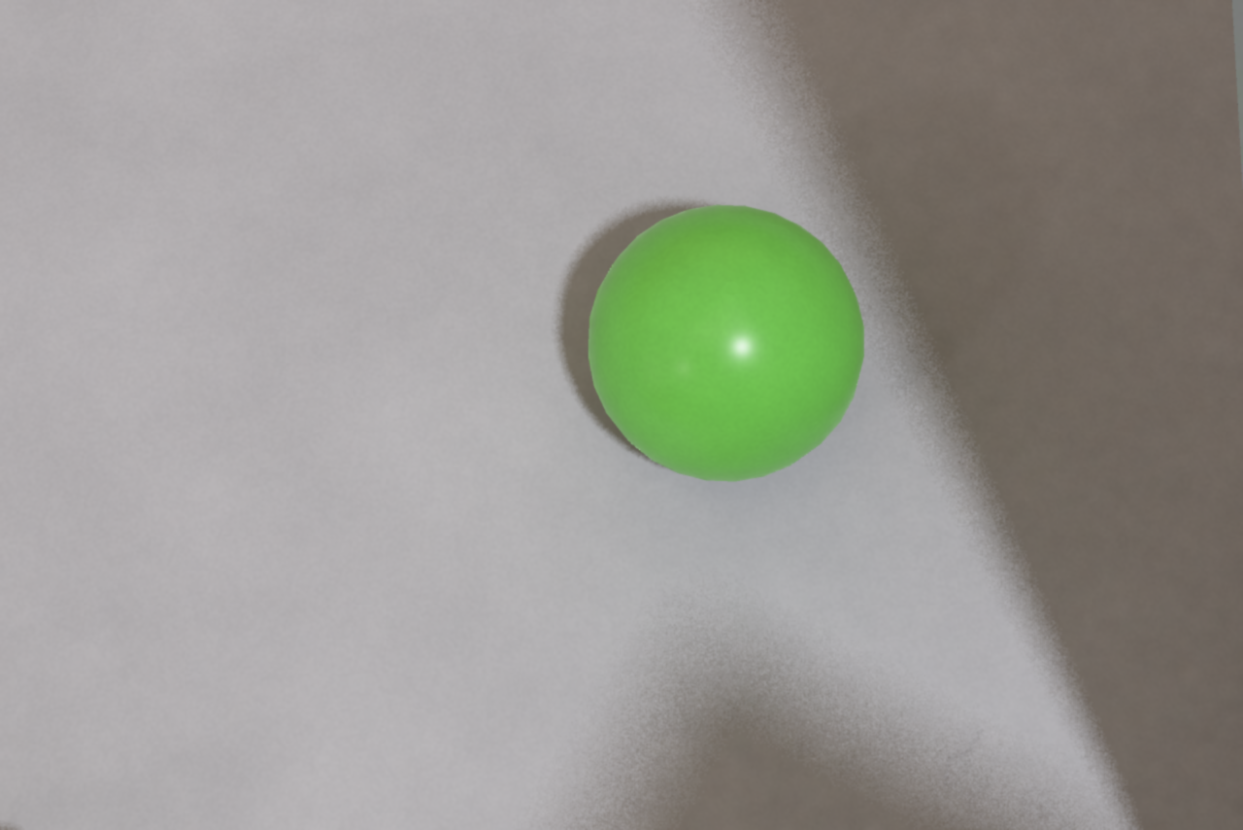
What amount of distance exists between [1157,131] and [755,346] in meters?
0.092

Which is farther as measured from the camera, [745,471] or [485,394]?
[485,394]

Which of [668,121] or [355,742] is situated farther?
[668,121]

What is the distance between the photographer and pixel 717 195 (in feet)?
1.391

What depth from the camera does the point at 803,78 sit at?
1.415 ft

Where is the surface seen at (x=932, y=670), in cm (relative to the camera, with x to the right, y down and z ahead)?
(4.5, 3.7, 39.7)

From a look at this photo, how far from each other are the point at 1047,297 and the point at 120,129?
0.480ft

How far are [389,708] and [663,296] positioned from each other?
0.073m

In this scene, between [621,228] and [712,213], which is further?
[621,228]

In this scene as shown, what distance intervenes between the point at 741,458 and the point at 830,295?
2.6 centimetres

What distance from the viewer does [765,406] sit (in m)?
0.377

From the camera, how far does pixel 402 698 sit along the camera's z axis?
39.6 cm

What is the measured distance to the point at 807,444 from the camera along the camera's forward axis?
38.6 cm

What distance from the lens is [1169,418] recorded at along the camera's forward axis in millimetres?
411

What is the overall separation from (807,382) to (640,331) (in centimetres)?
2.4

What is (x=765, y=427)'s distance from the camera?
0.379m

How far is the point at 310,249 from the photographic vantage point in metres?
0.421

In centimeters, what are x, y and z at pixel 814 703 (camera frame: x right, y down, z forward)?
(2.8, 4.2, 39.6)

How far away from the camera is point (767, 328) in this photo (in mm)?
375

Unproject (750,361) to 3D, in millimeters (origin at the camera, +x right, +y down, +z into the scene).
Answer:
(18, -7, 374)

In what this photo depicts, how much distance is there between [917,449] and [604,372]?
54 mm
